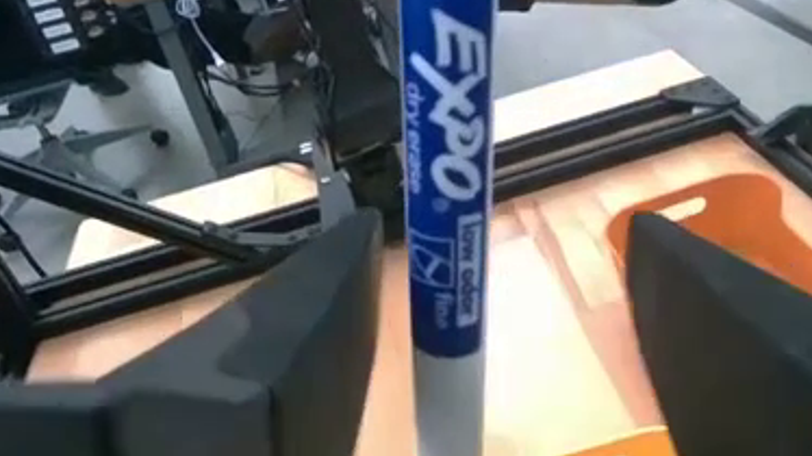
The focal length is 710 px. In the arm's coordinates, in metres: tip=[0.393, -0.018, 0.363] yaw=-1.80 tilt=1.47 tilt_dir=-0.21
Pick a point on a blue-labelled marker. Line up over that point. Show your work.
Blue-labelled marker: at (443, 137)
Where the gripper would land: (506, 252)
Gap right in the image ≈ -0.005 m
Gap up in the image ≈ -0.005 m, after correcting for the viewing angle (in raw pixels, the point is above the landing spot)
Image right, in the arm's axes = (cos(yaw), sin(yaw)) = (cos(-1.80), sin(-1.80)) = (-0.227, -0.974)
Image up, in the arm's axes = (-sin(yaw), cos(yaw)) = (0.974, -0.227)
Move = gap right * image right + gap up * image up = -0.005 * (-0.227, -0.974) + (-0.005) * (0.974, -0.227) = (-0.004, 0.006) m
Target = tip + move = (0.393, -0.018) + (-0.004, 0.006) = (0.389, -0.012) m
Length of the move = sqrt((-0.004)^2 + 0.006^2) = 0.007 m
Lined up before the move (within 0.02 m)? 0.007 < 0.02, so yes
